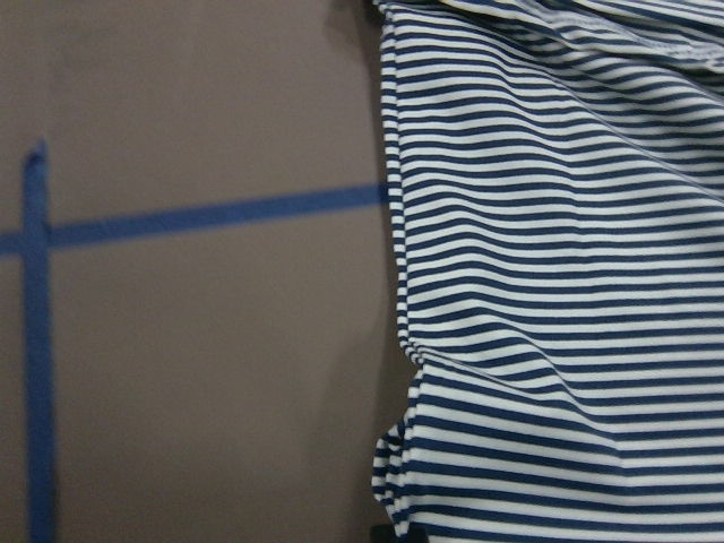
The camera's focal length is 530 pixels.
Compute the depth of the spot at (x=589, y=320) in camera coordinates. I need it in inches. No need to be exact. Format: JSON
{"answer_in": 9}

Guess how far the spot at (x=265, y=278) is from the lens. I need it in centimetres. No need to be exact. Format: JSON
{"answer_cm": 22}

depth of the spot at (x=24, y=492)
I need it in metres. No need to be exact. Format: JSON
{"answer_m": 0.20}

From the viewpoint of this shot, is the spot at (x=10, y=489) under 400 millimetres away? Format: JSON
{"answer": true}

